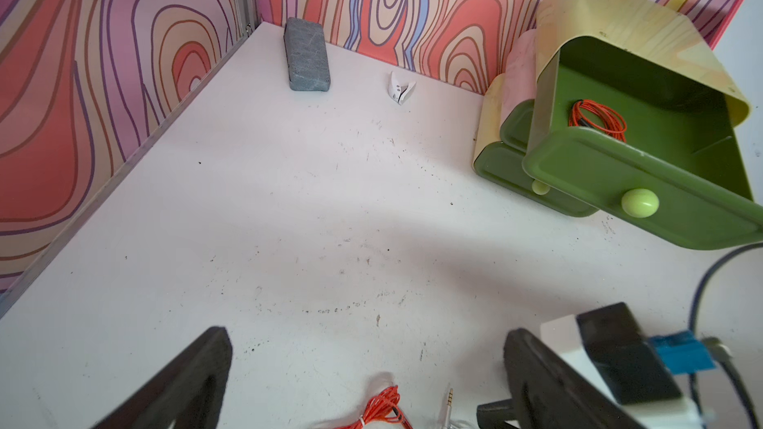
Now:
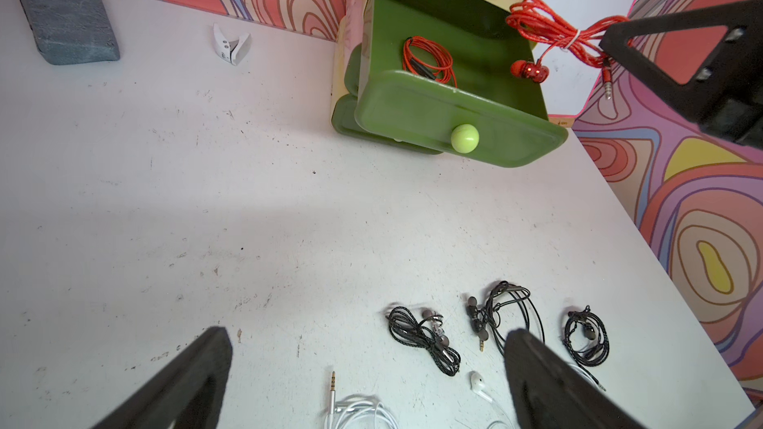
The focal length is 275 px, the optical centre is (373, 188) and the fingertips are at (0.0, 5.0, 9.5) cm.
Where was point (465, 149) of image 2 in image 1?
[639, 213]
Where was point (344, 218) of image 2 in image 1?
[474, 252]
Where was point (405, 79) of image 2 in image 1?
[591, 135]
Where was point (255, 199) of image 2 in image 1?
[402, 213]
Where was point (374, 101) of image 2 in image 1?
[551, 150]
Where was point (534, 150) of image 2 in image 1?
[729, 235]
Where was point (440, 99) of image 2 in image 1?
[623, 159]
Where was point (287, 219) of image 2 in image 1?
[425, 237]
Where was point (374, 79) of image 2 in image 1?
[557, 132]
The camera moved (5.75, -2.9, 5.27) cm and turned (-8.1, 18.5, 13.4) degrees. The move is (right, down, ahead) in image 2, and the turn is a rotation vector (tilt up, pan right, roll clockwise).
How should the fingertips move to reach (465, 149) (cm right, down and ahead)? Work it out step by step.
Same point in image 1: (639, 213)
Lens distortion: small
With the camera's turn undone = (639, 213) rotated by (8.1, -18.5, -13.4) degrees = (502, 132)
Parallax in x = 502 - 465 = 37 px
Pixels from centre = 502 - 373 = 129 px
Depth = (focal length × move right - pixels from centre × move ahead) / parallax = (275 × 5.75 - 129 × 5.27) / 37 = (1581.25 - 679.83) / 37 = 901.42 / 37 = 24.4 cm
Right of the camera = (x - centre x) × depth / focal length = (465 - 373) × 24.4 / 275 = 8.2 cm
Down from the camera = (y - centre y) × depth / focal length = (149 - 188) × 24.4 / 275 = -3.5 cm
From the fingertips = (right, down, depth) - fingertips = (8.2, -3.5, 24.4) - (0.0, 5.0, 9.5) = (8.2, -8.5, 14.9) cm
Between the fingers? no
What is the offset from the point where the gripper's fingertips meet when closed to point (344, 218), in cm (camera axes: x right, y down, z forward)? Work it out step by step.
Same point in image 1: (474, 252)
Lens distortion: small
With the camera's turn undone = (474, 252) rotated by (8.1, -18.5, -13.4) degrees = (387, 196)
Parallax in x = 387 - 344 = 43 px
Pixels from centre = 387 - 373 = 14 px
Depth = (focal length × move right - pixels from centre × move ahead) / parallax = (275 × 5.75 - 14 × 5.27) / 43 = (1581.25 - 73.78) / 43 = 1507.47 / 43 = 35.1 cm
Right of the camera ≈ -3.8 cm
Down from the camera ≈ 3.6 cm
From the fingertips = (right, down, depth) - fingertips = (-3.8, 3.6, 35.1) - (0.0, 5.0, 9.5) = (-3.8, -1.4, 25.6) cm
Between the fingers? no
